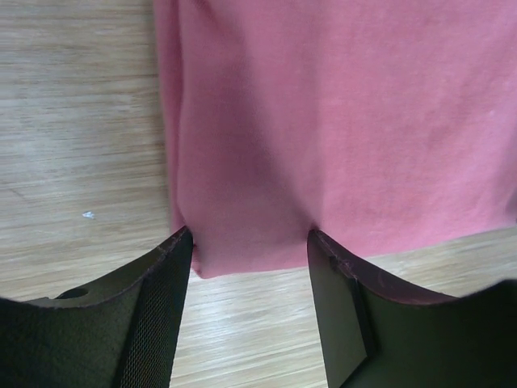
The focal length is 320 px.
### How far ahead of the fingertips, in the direction they point, is the pink cloth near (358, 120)?
Approximately 2.7 centimetres.

### How far must I translate sideways so my jaws align with the pink cloth?
4.5 centimetres to the right.

